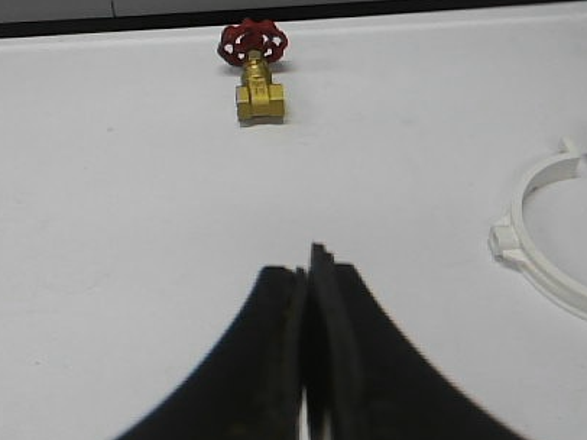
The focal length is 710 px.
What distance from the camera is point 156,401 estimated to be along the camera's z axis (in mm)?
372

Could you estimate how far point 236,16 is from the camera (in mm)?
586

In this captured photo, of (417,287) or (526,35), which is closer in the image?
(417,287)

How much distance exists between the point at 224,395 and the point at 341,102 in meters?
0.456

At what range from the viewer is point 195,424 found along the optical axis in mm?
74

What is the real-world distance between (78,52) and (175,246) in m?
0.212

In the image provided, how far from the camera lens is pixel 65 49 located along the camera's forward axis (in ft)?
1.817

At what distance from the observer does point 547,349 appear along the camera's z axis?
39.3 centimetres

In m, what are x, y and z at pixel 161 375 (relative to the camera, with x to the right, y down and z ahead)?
(-0.069, 0.080, 0.382)

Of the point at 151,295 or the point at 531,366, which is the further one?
the point at 151,295

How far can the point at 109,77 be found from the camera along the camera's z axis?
21.05 inches

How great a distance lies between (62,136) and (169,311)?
0.547 feet

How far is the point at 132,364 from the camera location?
0.386 m

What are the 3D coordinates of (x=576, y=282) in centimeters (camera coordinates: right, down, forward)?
(15.8, 3.5, 40.1)

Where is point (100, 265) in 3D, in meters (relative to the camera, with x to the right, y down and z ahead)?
(-0.114, 0.026, 0.426)

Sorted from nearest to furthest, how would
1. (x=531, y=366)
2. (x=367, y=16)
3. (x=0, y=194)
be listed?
(x=531, y=366), (x=0, y=194), (x=367, y=16)

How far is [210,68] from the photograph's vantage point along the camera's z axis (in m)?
0.543

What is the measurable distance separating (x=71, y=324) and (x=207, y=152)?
0.148m

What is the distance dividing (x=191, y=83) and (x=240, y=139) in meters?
0.072

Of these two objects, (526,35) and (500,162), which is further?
(526,35)

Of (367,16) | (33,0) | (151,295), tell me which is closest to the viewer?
(151,295)

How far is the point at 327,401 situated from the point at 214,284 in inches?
12.92

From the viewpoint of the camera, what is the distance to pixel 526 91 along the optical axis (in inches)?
20.91
